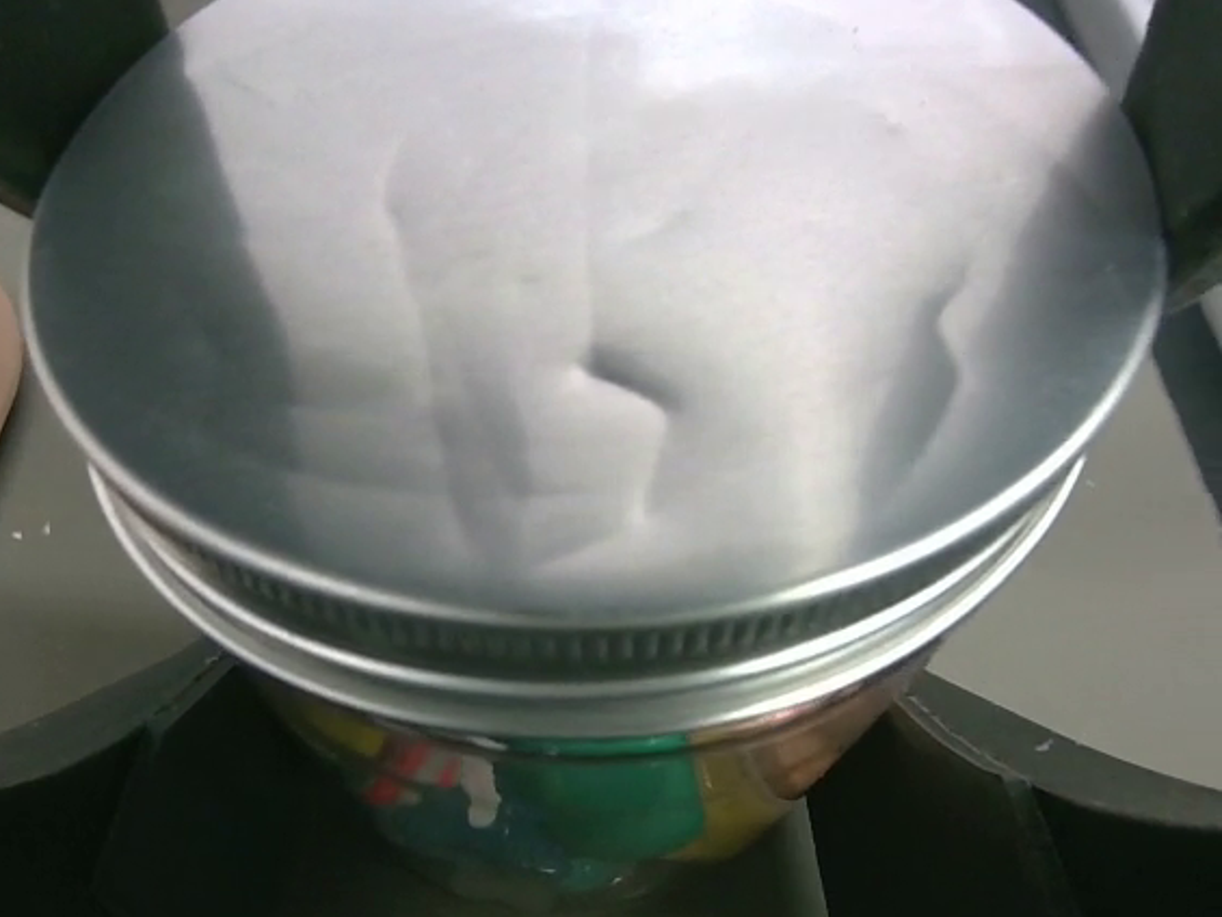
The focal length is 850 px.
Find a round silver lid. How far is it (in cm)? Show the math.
Location: (474, 310)
Edges: (27, 317), (1156, 317)
Size in the image = 1156 − 27 = 1129 px
True size ≈ 8.0 cm
Depth = focal length × true size ÷ size in the image = 850 × 8.0 ÷ 1129 = 6.0 cm
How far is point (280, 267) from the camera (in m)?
0.06
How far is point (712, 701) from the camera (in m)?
0.06
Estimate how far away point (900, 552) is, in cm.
5.2
